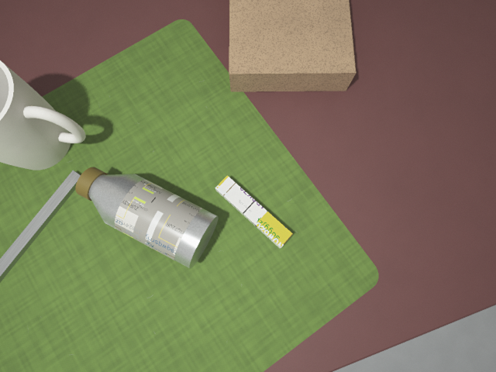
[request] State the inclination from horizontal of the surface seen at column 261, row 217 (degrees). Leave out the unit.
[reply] 0
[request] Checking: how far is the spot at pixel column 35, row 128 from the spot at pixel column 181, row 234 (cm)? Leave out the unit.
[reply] 16.0
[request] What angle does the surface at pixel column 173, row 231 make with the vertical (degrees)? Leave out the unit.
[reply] 81
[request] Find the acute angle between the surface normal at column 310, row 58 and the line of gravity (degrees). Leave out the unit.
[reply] 0
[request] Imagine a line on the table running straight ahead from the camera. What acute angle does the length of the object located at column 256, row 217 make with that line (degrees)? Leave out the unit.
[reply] 48
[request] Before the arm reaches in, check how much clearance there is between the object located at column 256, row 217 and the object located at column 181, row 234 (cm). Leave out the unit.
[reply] 2.1
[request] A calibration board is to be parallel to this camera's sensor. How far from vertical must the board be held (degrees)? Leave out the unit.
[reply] 77
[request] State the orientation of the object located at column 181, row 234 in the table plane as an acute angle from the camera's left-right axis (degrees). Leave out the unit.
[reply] 27
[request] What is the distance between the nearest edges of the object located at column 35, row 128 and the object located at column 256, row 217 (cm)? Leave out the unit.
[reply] 13.4
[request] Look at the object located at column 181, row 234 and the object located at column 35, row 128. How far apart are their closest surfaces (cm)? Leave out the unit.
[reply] 2.9
